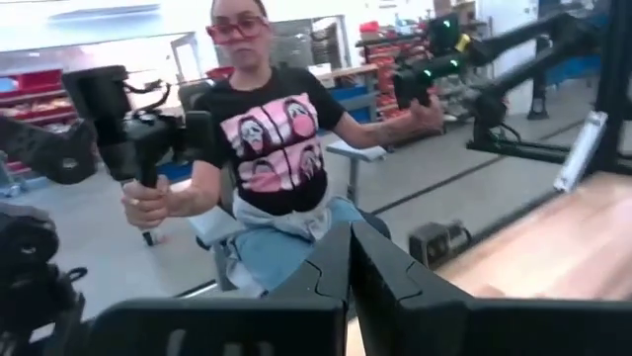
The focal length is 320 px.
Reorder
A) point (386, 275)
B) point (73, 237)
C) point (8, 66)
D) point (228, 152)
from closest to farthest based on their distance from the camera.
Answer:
point (386, 275), point (228, 152), point (73, 237), point (8, 66)

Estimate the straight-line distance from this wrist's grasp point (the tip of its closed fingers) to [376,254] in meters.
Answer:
0.032

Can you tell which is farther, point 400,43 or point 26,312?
point 400,43

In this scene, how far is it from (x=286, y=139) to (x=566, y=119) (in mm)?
3669

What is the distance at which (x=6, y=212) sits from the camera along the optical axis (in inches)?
14.91

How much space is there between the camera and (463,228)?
45.1cm

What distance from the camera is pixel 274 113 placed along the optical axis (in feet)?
3.019

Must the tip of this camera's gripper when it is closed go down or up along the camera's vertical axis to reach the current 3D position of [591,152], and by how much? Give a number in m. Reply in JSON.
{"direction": "up", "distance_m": 0.061}

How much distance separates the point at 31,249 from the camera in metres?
0.390

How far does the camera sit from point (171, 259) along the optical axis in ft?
6.923

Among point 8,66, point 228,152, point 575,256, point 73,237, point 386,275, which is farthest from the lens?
point 8,66

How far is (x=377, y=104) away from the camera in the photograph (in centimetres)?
347.5

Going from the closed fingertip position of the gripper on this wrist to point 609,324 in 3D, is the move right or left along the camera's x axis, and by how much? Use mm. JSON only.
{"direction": "right", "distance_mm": 20}

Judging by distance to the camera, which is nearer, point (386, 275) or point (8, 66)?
point (386, 275)

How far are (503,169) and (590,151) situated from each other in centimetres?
243.4

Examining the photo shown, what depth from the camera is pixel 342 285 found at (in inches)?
2.49

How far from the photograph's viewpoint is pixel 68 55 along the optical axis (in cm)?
338.2

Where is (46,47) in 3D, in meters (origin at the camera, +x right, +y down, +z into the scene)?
(-2.882, -1.366, 3.337)

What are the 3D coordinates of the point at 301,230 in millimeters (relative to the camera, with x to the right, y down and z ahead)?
(-56, 160, 968)

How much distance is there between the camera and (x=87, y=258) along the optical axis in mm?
2308

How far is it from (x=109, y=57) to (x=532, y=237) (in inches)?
167.47

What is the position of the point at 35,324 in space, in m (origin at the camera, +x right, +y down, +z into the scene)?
(-0.359, 0.184, 0.399)

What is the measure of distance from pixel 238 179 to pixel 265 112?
0.215 metres

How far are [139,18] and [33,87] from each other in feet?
4.167

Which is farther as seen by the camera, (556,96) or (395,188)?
(556,96)

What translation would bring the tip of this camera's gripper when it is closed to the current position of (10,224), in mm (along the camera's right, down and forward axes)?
(-375, 37, 264)

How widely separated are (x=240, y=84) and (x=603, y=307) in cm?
95.8
